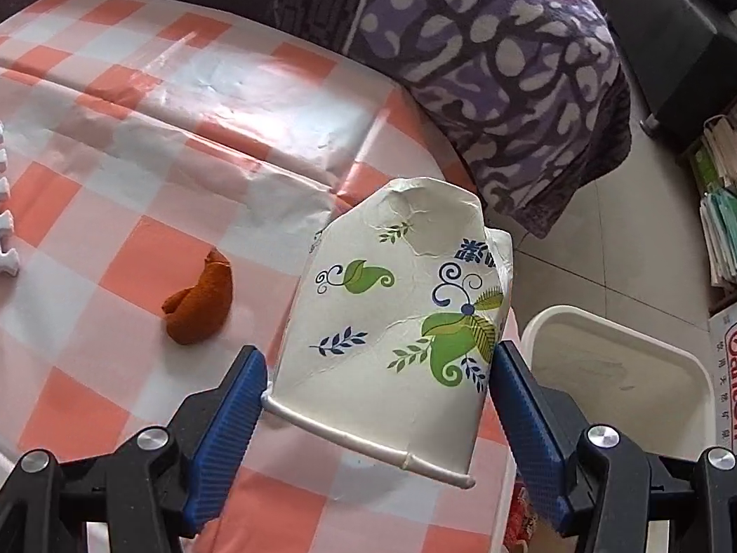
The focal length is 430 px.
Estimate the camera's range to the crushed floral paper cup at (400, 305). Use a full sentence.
Looking through the camera, the crushed floral paper cup at (400, 305) is about 11 cm away.

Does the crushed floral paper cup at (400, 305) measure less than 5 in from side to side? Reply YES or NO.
YES

